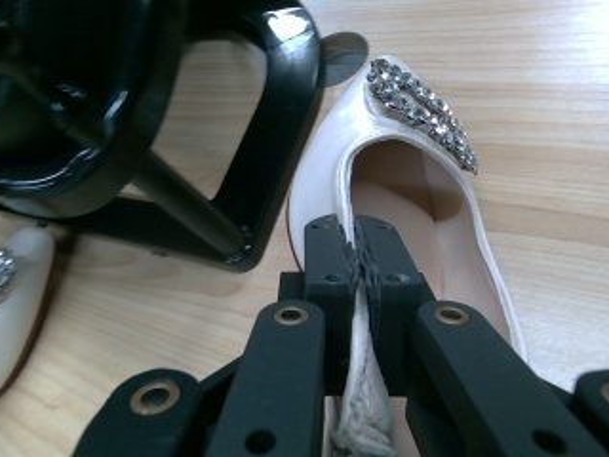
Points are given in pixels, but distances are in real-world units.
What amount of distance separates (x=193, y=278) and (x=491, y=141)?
17.7 cm

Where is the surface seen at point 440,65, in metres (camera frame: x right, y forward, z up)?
(0.080, 0.239, 0.095)

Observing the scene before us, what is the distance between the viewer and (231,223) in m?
0.211

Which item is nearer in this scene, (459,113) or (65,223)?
(459,113)

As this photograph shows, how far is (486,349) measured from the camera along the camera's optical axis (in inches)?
2.45

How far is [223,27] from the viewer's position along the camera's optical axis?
33.9cm

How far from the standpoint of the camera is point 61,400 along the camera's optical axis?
238 mm

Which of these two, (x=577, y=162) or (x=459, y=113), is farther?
(x=459, y=113)

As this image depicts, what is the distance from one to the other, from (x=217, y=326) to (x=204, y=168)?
0.364 ft

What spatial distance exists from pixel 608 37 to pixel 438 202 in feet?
0.435

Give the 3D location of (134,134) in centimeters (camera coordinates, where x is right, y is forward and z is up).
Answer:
(-5.9, 14.5, 3.3)

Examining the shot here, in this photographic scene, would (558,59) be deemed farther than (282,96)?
No

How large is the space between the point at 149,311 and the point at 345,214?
0.172 m

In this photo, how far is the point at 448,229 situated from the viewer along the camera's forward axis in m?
0.177

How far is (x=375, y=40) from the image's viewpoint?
26.9cm

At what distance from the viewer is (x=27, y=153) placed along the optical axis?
150 millimetres

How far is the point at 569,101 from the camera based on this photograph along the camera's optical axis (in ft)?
0.649

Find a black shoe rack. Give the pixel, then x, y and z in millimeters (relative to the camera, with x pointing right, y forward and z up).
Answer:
(101, 94), at (-68, 140, 45)
